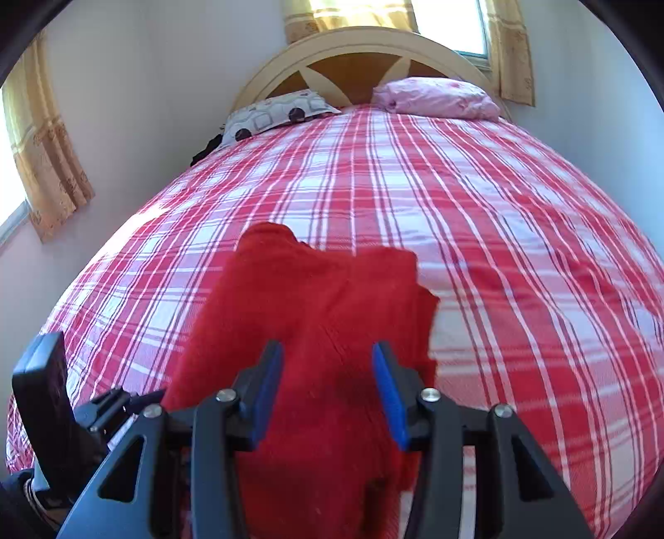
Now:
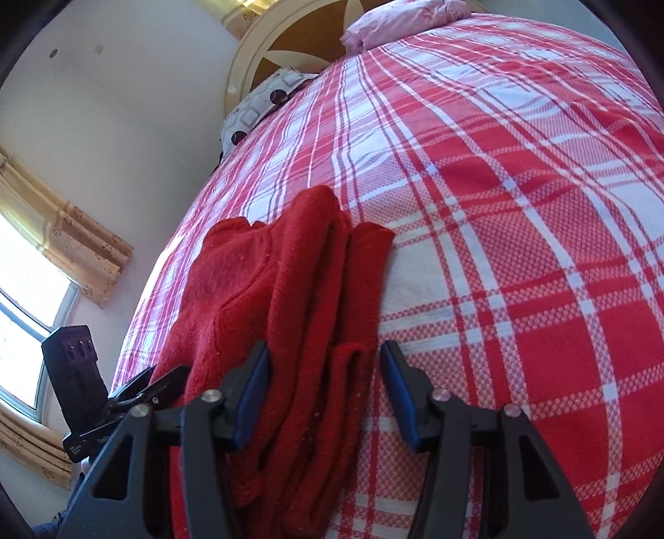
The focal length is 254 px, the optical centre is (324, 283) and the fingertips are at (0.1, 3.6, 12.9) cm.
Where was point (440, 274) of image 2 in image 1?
[466, 333]
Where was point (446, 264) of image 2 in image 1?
[470, 328]
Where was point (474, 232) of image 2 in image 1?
[486, 314]
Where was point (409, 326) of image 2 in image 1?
[446, 358]
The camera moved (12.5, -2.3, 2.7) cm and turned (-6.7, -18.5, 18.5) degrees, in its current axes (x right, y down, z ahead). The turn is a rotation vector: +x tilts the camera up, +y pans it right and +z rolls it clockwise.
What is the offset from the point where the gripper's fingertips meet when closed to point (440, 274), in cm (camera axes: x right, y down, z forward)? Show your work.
Same point in image 1: (466, 333)
Lens distortion: too large to triangulate
Estimated depth: about 11.5 cm
Right of the camera: about 5.7 cm
Down from the camera: about -0.5 cm
Offset = (right, down, depth) - fingertips = (5.7, -0.5, 11.5) - (0.1, 3.6, 12.9) = (5.6, -4.1, -1.4) cm
Between the fingers? no
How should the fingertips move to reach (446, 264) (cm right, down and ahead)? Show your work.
Same point in image 1: (470, 328)
Lens distortion: too large to triangulate
Estimated depth: about 11.6 cm
Right of the camera: about 6.1 cm
Down from the camera: about -1.0 cm
Offset = (right, down, depth) - fingertips = (6.1, -1.0, 11.6) - (0.1, 3.6, 12.9) = (6.0, -4.6, -1.3) cm
Between the fingers? no
